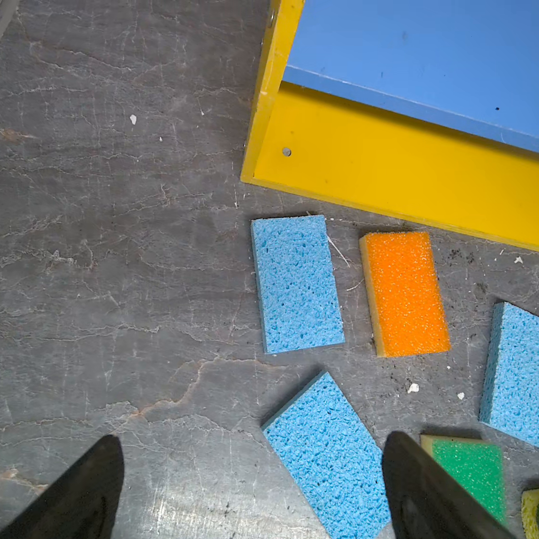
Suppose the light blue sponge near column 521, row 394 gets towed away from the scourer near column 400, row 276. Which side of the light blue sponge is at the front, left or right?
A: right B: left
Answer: A
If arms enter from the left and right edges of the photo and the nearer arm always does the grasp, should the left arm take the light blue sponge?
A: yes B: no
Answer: B
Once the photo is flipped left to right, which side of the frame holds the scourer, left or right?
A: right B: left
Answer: B
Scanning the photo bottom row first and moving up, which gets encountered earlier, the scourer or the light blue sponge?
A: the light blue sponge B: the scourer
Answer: A
